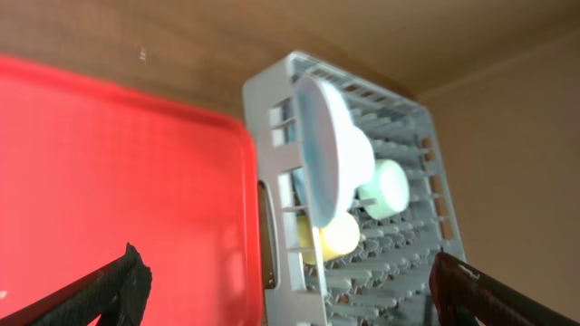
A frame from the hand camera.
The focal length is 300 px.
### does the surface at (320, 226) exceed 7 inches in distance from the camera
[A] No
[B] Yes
[B] Yes

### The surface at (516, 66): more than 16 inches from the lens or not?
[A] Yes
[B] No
[A] Yes

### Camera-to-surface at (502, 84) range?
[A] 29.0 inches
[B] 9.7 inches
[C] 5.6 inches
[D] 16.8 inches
[A] 29.0 inches

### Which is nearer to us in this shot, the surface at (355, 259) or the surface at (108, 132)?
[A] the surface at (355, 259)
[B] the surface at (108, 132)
[B] the surface at (108, 132)

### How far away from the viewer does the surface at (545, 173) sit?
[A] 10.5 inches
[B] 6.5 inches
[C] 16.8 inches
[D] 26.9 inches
[D] 26.9 inches

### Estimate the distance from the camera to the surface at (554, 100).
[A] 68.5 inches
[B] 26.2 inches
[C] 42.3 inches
[B] 26.2 inches

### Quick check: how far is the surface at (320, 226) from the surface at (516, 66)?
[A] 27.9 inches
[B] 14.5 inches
[A] 27.9 inches

